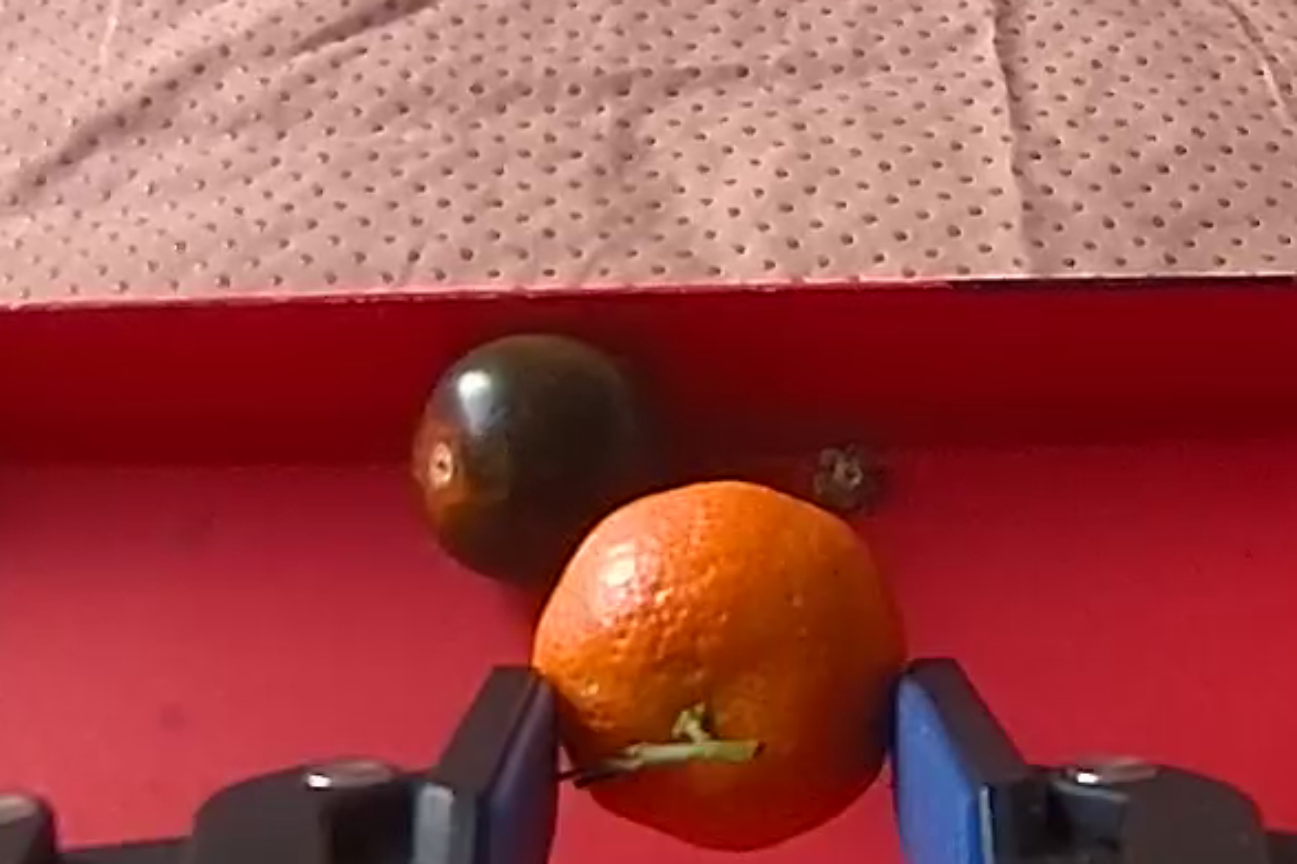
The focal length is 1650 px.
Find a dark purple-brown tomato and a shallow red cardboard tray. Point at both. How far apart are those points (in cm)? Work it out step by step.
Dark purple-brown tomato: pixel (529, 454), depth ≈ 22.9 cm
Shallow red cardboard tray: pixel (1242, 582), depth ≈ 24.6 cm
Difference in the image plane ≈ 11.1 cm
Depth difference = 24.6 − 22.9 = 1.7 cm
Straight-line distance = √(difference in the image plane² + depth difference²) = √(11.1² + 1.7²) = 11.2 cm
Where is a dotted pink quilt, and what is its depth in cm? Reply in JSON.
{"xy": [911, 7], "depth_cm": 35.8}
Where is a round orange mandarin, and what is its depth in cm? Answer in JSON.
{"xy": [716, 659], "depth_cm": 15.1}
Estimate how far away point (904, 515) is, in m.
0.257
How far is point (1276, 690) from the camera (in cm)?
23.2
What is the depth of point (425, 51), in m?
0.344
